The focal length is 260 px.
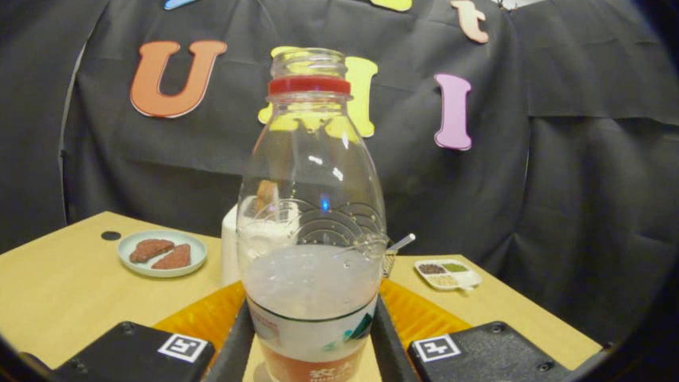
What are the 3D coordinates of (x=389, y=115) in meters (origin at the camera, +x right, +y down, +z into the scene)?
(0.154, -0.258, 0.751)

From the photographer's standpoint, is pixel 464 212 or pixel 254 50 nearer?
pixel 254 50

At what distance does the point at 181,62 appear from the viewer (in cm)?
60.8

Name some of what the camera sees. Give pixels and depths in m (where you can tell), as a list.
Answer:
- black cloth wall (553, 145)
- small white dish (448, 274): 0.569 m
- pale round plate (162, 253): 0.449 m
- white cup (230, 244): 0.353 m
- wooden counter (57, 288)
- orange coaster (197, 320): 0.085 m

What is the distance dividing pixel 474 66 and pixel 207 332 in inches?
43.31

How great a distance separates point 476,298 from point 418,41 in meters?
0.919

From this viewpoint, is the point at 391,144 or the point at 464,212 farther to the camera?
the point at 464,212

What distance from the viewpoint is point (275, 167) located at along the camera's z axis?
0.087 meters

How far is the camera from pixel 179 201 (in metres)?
0.652

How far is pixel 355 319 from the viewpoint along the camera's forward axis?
0.096 meters

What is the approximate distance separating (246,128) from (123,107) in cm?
44.3

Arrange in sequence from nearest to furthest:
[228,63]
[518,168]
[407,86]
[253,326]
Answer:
[253,326] → [228,63] → [407,86] → [518,168]

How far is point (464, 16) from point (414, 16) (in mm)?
283

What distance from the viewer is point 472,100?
803 mm

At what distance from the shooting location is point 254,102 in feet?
2.195

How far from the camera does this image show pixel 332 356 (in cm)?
9.7

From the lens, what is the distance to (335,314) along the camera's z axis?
0.296ft

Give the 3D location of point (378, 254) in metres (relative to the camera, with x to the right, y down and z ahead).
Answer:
(0.015, 0.028, 0.099)
